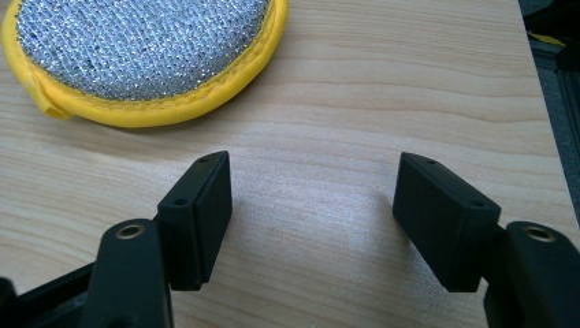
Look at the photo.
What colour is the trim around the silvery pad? The trim around the pad is yellow.
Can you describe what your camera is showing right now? I see a light surface with a wood-grain pattern, with the two dark jaws of my gripper open above it and nothing between them. Near the top left is a rounded pad with a sparkly silver face and a bright edging, partly cut off by the frame. A dark area is visible past the edge of the surface on the right.
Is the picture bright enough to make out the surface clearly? Yes, it's well lit.
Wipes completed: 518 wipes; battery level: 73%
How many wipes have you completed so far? I have completed 518 wipes so far.
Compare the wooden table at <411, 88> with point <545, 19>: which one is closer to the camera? the wooden table at <411, 88>
